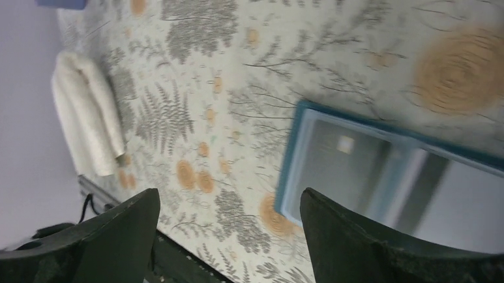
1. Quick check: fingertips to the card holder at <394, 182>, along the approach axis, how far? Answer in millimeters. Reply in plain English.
The gripper's remaining advance to be level with the card holder at <394, 182> is 20 mm.
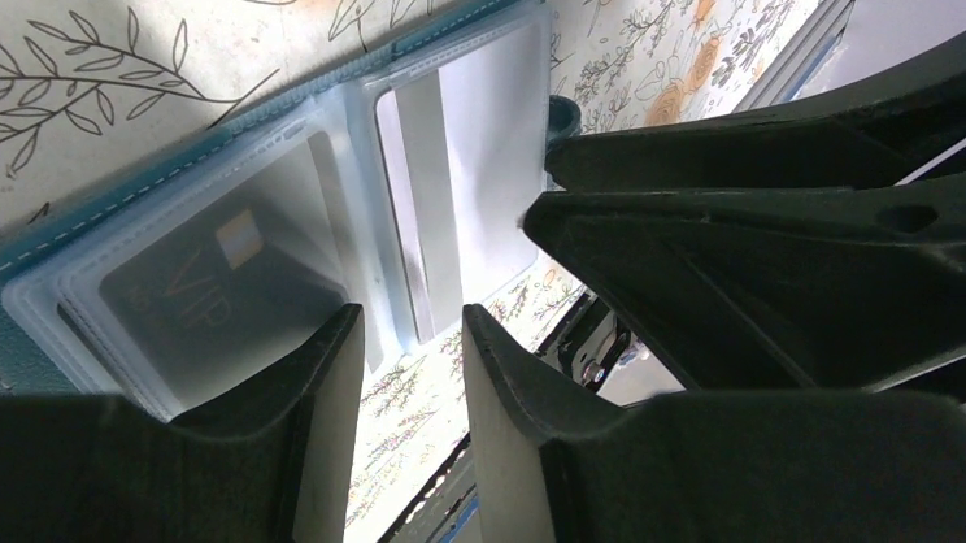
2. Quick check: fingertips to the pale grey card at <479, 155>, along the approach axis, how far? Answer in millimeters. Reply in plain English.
The gripper's remaining advance to be level with the pale grey card at <479, 155> is 33 mm.
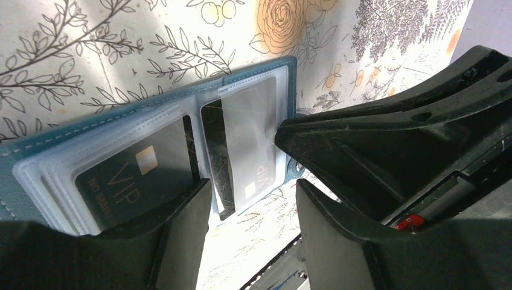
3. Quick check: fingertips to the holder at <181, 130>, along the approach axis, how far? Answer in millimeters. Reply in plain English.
The gripper's remaining advance to be level with the holder at <181, 130> is 7 mm.
